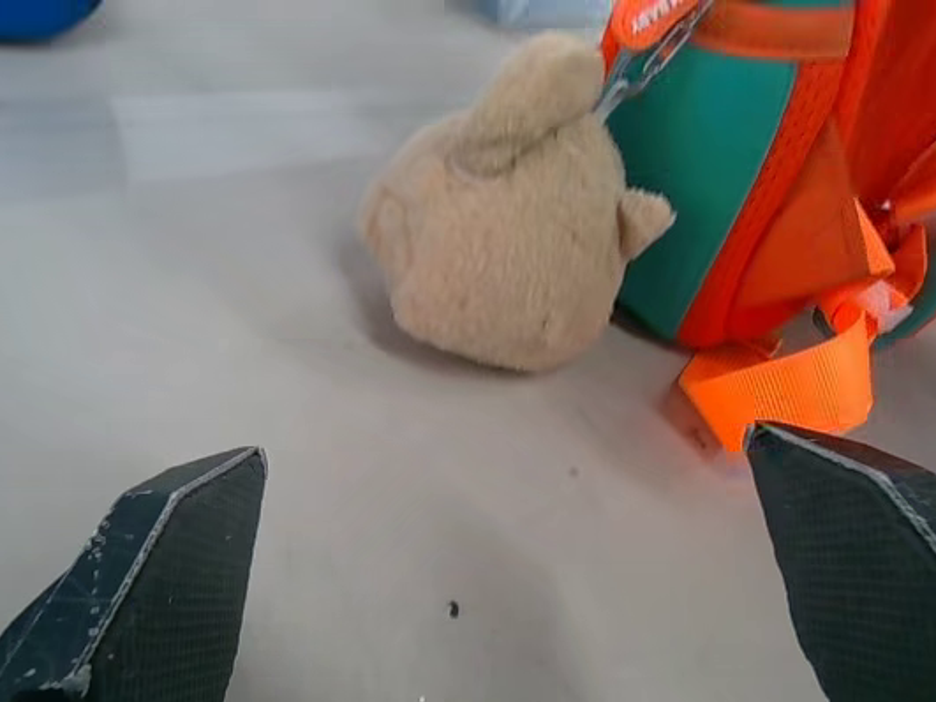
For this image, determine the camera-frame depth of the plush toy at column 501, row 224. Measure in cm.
roughly 18.3 cm
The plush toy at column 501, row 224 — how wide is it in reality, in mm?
roughly 76 mm
